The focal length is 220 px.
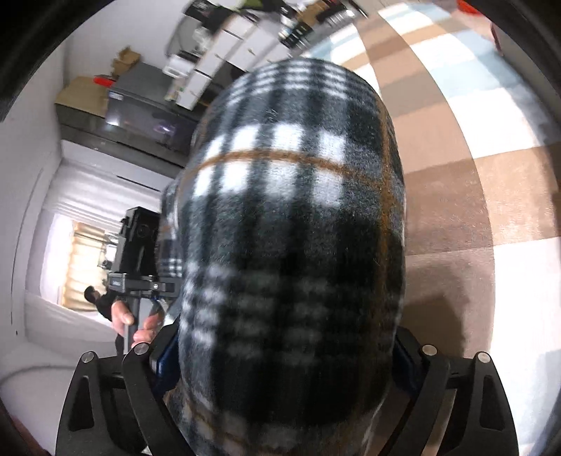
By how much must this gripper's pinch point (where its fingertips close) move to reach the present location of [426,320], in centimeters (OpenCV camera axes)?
(8.2, 1.0, -2.5)

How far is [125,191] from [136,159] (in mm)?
615

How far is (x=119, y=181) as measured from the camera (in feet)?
7.583

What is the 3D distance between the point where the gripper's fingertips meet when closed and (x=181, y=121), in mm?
2106

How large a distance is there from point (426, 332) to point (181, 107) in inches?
83.80

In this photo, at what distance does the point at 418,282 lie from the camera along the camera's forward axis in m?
0.116

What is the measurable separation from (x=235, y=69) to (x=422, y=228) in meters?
1.889

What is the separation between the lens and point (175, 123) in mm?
1615

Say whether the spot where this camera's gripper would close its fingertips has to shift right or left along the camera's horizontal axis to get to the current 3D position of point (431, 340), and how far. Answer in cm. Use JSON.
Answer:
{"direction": "right", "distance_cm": 8.4}

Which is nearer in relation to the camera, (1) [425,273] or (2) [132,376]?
(2) [132,376]

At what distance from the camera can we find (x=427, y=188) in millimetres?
123

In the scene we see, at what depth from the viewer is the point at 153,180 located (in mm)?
2538

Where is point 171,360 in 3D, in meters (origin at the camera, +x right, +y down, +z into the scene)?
(-0.048, 0.048, 0.070)

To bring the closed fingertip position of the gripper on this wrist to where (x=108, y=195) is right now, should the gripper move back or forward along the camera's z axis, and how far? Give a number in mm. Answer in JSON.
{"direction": "forward", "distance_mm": 2147}

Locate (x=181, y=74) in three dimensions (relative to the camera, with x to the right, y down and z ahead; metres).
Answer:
(-0.789, -1.248, 1.088)

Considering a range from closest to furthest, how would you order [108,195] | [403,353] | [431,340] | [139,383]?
[139,383], [403,353], [431,340], [108,195]

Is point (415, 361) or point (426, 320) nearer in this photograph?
point (415, 361)

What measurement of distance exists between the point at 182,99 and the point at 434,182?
1870 millimetres

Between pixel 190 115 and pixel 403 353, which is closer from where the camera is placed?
pixel 403 353

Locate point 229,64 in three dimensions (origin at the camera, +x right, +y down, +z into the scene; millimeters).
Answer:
(-444, -1374, 1192)

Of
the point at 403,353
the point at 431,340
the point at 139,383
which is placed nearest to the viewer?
the point at 139,383

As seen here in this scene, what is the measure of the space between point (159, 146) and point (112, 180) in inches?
43.02

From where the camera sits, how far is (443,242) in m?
0.109

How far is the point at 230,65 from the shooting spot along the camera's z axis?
4.006 feet

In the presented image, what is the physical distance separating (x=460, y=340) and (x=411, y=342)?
0.048 meters

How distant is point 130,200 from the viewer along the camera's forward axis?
2.516 m

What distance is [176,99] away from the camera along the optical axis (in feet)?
4.431
